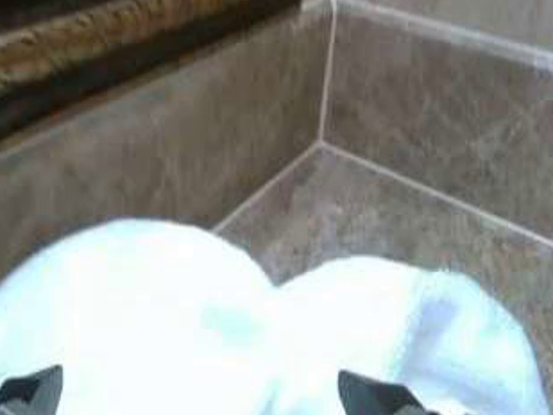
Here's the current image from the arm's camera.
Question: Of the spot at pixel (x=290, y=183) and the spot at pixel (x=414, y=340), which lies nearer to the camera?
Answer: The spot at pixel (x=414, y=340) sits closer.

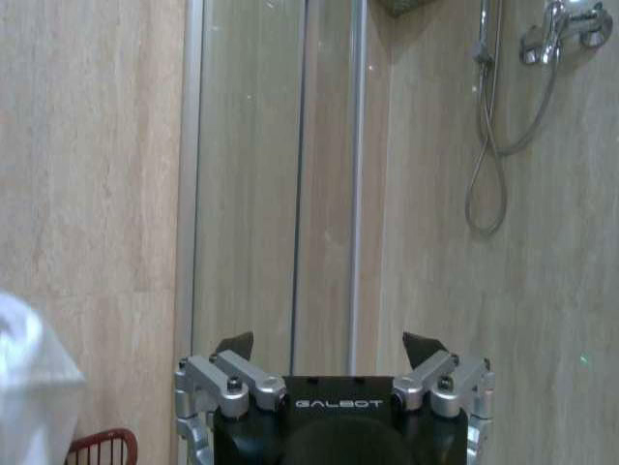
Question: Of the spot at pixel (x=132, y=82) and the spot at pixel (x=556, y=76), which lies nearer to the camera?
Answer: The spot at pixel (x=132, y=82) sits closer.

